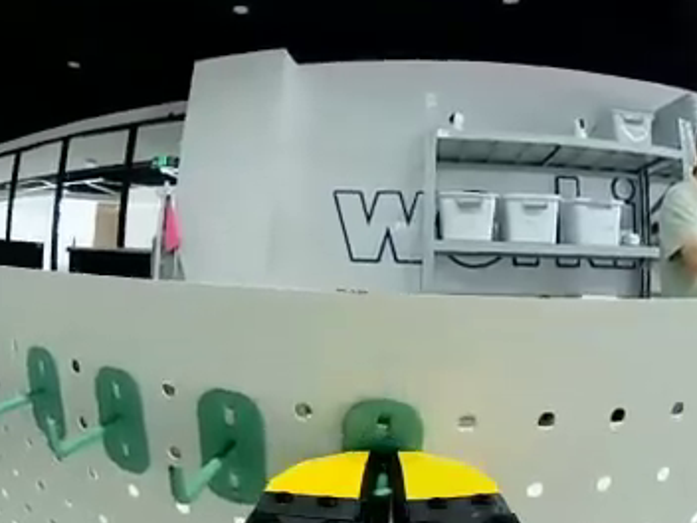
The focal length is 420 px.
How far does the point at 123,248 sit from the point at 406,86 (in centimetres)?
254.5

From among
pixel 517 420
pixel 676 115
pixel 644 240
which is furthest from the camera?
pixel 644 240

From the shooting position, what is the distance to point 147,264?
3046 mm

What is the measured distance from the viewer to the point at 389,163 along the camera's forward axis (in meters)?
2.628

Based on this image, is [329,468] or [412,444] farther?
[412,444]

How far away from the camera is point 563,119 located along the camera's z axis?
7.935 ft

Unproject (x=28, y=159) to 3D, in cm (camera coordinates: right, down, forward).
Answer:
(-386.7, -118.8, 384.4)

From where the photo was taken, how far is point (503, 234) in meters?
2.010

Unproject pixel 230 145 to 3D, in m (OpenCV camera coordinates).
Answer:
(-0.784, -0.758, 2.623)

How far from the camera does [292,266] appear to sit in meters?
2.697

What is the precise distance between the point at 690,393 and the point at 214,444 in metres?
0.167

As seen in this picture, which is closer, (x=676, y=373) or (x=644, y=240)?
(x=676, y=373)

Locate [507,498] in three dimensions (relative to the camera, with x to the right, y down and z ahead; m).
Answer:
(0.051, 0.078, 0.114)

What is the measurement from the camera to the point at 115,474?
0.465 ft

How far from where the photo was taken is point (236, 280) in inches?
101.50

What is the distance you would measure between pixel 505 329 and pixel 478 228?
1937 millimetres

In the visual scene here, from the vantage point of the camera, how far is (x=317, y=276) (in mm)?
2673

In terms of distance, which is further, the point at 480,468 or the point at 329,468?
the point at 480,468

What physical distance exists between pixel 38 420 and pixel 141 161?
13.019ft

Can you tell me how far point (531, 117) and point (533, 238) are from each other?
102.5cm

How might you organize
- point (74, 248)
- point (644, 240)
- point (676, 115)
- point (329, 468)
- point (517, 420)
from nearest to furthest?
1. point (329, 468)
2. point (517, 420)
3. point (676, 115)
4. point (644, 240)
5. point (74, 248)

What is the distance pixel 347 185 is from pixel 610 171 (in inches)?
69.64

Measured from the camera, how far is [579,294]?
92.58 inches
